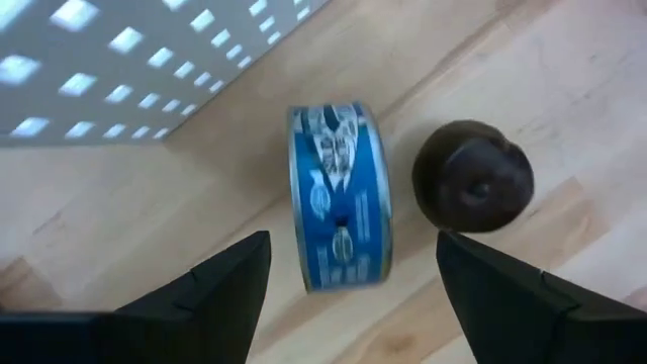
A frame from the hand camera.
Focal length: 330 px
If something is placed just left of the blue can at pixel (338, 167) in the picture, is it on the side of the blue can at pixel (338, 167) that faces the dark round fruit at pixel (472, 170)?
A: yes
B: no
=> B
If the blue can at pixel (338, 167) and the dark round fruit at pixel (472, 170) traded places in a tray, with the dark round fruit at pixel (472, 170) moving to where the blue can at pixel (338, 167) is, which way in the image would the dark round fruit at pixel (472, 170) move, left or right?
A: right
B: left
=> B
